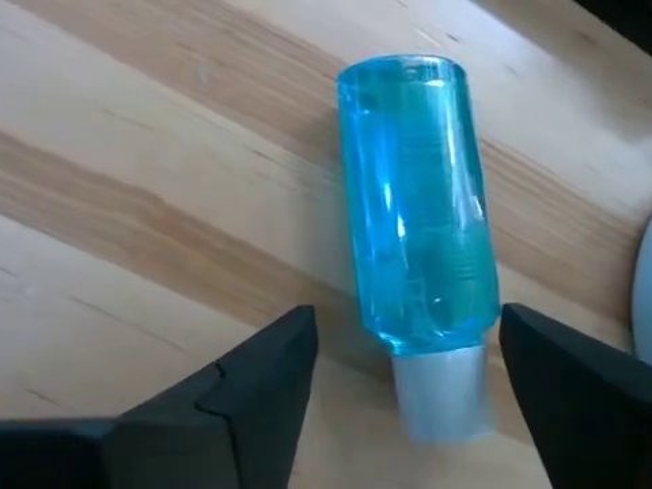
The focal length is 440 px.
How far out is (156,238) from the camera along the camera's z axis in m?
0.10

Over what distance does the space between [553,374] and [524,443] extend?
0.05 metres

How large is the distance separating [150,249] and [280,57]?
0.05 metres

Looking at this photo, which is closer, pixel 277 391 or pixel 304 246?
pixel 277 391

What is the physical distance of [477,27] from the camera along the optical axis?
0.387ft

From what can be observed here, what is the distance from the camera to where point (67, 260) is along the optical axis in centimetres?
9.4

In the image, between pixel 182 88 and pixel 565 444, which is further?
pixel 182 88

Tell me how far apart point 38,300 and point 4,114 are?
1.48 inches

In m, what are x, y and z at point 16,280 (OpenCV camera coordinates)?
(-0.060, 0.007, 0.092)

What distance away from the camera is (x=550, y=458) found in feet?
0.26

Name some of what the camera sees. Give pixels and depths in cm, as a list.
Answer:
- fallen blue tube (420, 223): 8.2 cm

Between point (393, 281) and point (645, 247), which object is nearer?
point (393, 281)

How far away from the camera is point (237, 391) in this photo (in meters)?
0.07

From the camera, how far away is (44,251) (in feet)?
0.31

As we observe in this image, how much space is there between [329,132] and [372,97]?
20 mm

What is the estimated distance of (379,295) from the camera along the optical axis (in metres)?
0.09

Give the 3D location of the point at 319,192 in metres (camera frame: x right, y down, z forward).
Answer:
(-0.001, -0.013, 0.106)

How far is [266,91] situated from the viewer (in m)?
0.10
